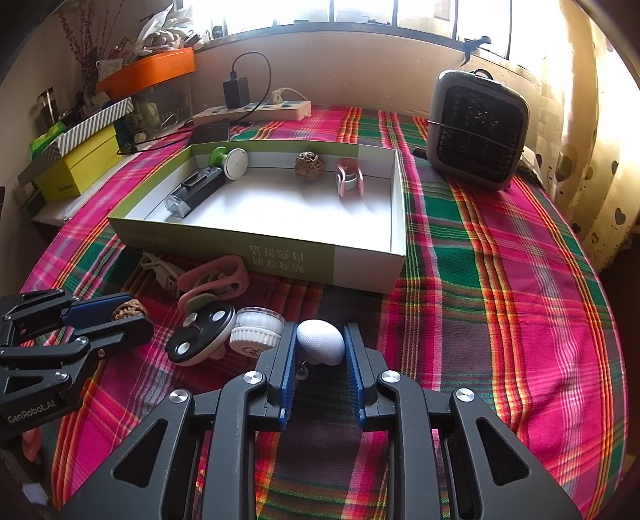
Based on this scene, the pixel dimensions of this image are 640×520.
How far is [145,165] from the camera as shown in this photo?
12.31 inches

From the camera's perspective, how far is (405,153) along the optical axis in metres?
0.288

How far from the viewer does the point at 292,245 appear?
13.3 cm

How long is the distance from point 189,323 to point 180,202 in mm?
132

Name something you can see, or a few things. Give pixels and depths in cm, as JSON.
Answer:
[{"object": "box", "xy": [360, 263], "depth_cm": 13.3}]

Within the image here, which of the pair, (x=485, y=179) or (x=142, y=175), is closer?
(x=485, y=179)

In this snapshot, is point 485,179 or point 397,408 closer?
point 397,408

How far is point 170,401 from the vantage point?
2.40 inches

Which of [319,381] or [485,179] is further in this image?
[485,179]

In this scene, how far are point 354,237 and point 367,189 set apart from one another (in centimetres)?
6.8

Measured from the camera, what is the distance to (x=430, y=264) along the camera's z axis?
16.3cm

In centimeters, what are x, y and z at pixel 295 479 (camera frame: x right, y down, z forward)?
(-1.0, 9.8, 8.3)

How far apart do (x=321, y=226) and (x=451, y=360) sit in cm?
13.3

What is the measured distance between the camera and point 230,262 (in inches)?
5.81

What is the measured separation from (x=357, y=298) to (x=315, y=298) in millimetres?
26

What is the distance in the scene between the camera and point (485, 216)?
20.5 cm

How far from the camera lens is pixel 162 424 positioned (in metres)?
0.053

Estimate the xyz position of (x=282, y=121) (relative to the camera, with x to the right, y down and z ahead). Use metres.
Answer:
(-0.066, -0.268, 0.387)
